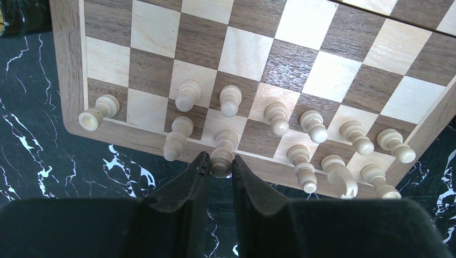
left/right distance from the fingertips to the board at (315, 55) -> right 6.3 cm
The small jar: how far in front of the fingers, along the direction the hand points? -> 5.7 cm
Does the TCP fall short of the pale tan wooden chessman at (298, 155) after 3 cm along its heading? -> no
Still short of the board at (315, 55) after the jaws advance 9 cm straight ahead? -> no
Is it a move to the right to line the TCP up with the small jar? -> no
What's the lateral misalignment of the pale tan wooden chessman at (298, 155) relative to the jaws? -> right 6.0 cm
